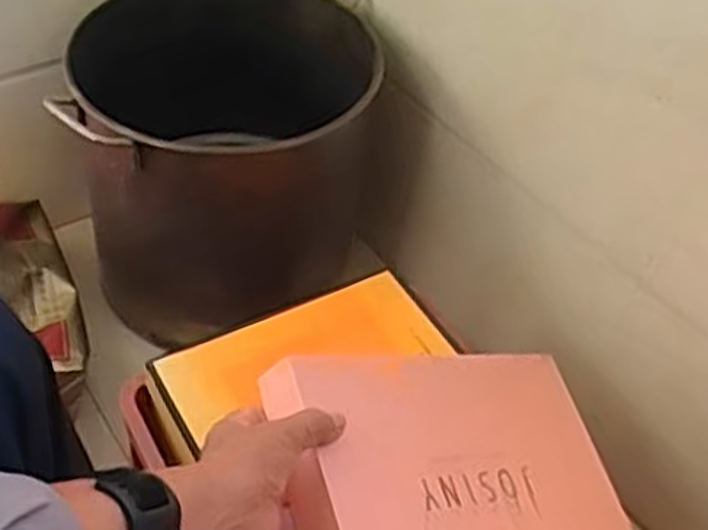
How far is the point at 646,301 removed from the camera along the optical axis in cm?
86.8

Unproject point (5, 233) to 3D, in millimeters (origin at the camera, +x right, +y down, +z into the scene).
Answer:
(-391, -36, 982)

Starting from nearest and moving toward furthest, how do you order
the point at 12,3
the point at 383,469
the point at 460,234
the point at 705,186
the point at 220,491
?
the point at 220,491
the point at 383,469
the point at 705,186
the point at 12,3
the point at 460,234

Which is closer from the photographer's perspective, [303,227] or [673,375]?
[673,375]

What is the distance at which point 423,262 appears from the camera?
1.129m

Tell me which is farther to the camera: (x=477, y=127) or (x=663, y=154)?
(x=477, y=127)

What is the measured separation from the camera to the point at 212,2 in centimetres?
102.8

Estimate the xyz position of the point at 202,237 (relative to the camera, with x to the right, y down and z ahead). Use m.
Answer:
(-0.156, -0.029, 0.930)

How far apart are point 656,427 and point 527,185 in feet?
0.839

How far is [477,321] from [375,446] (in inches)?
21.38

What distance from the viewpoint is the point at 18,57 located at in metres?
0.968

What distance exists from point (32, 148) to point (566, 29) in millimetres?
600

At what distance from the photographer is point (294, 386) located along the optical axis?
59.9 cm

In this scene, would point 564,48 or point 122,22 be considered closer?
point 564,48

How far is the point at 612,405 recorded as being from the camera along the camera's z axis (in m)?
0.924

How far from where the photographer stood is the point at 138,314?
100.4cm

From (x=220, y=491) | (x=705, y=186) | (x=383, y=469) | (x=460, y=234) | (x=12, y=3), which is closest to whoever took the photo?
(x=220, y=491)

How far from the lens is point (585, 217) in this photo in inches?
35.08

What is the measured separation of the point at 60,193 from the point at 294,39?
1.136 ft

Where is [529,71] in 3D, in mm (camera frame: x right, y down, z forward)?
(164, -184, 895)

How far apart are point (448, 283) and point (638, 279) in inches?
11.95

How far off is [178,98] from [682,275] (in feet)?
1.897

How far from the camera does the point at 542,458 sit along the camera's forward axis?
72.3 cm
